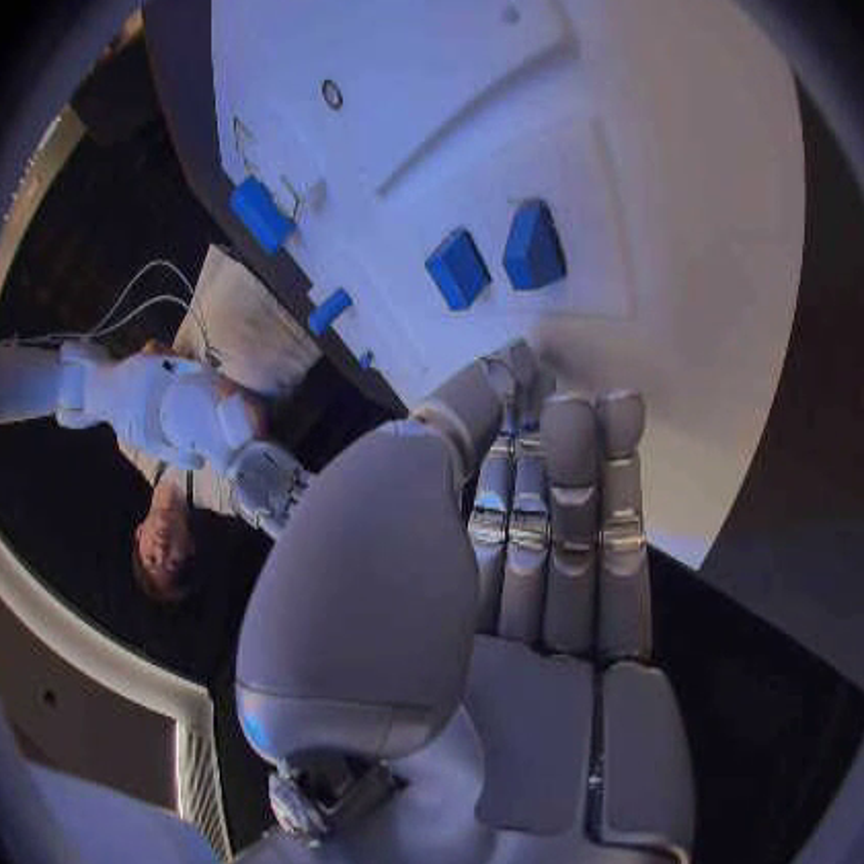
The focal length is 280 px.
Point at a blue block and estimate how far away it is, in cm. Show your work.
Location: (456, 265)
Edge pixels: (443, 242), (475, 299)
Size in pixels = sqrt((475 - 443)^2 + (299 - 242)^2) = 65 px
Actual size: about 2.1 cm
Depth = focal length * actual size / size in pixels = 280 * 2.1 / 65 = 9.0 cm
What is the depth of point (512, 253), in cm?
6.7
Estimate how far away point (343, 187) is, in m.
0.11
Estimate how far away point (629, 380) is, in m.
0.09
